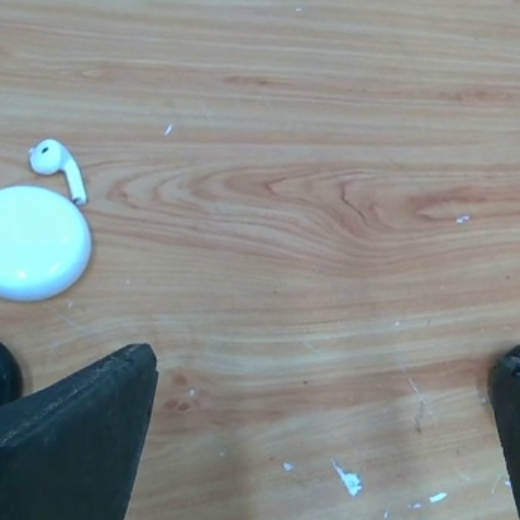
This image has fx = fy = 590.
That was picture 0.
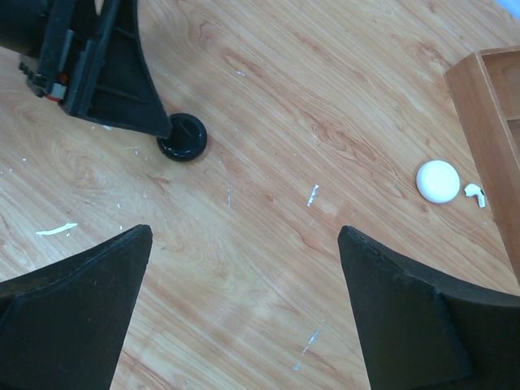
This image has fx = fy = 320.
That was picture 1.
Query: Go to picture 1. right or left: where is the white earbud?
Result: right
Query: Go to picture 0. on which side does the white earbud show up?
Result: left
